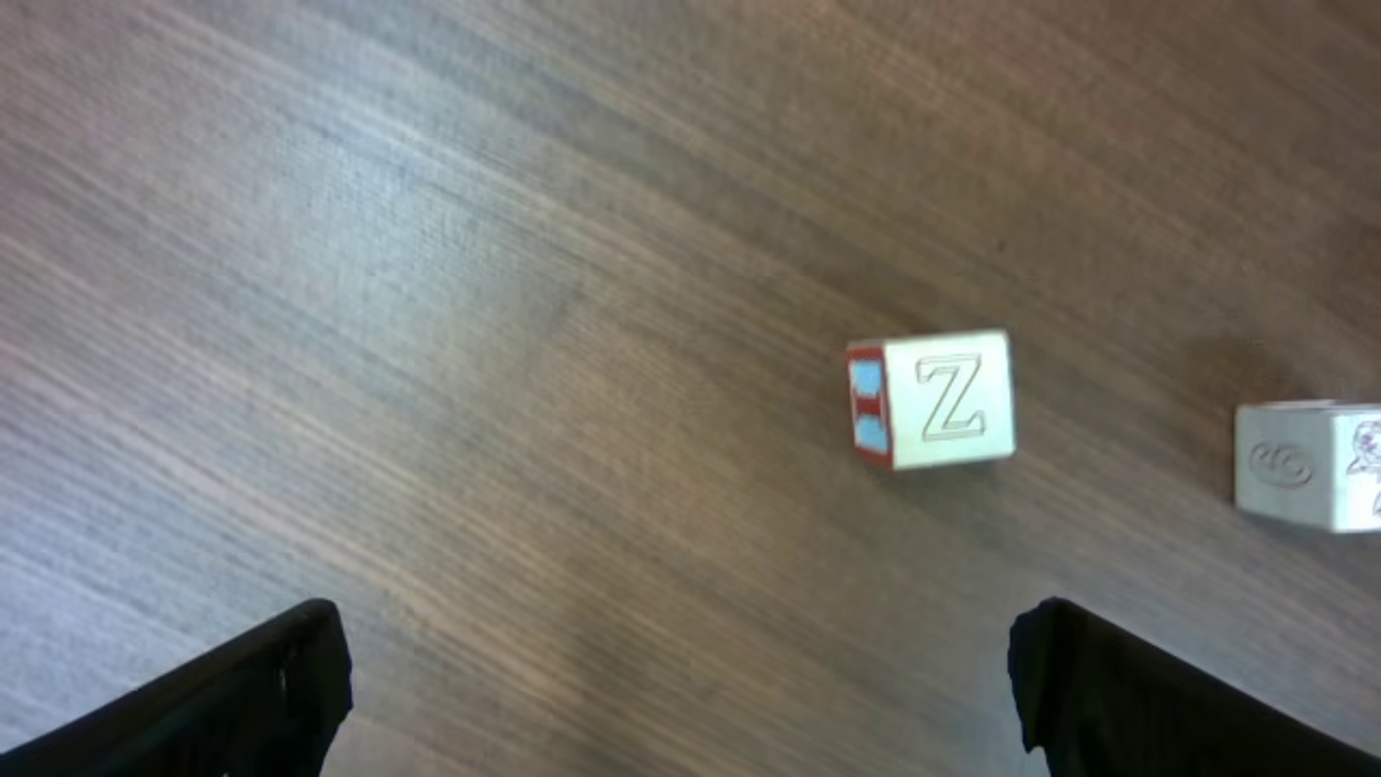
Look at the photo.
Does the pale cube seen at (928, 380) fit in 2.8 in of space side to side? Yes.
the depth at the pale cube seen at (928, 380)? 0.163 m.
